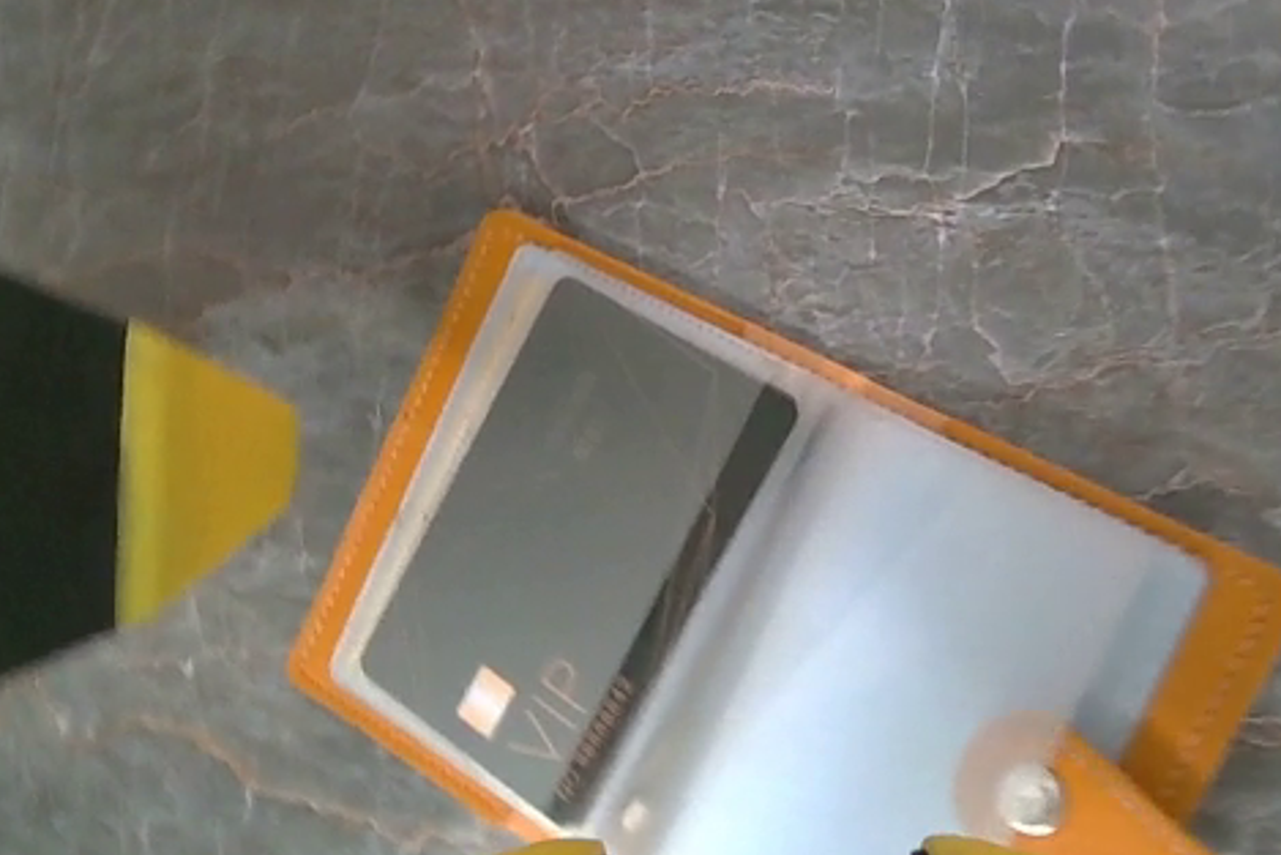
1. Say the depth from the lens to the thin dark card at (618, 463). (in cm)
19.0 cm
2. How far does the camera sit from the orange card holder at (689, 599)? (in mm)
184 mm
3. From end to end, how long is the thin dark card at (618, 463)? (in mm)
84 mm
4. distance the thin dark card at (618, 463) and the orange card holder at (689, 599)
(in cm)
2.8 cm
